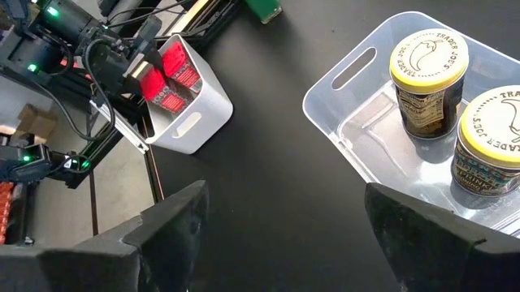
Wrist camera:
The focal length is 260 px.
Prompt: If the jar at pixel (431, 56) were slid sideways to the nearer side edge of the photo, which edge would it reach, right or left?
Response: right

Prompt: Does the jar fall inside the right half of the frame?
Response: yes

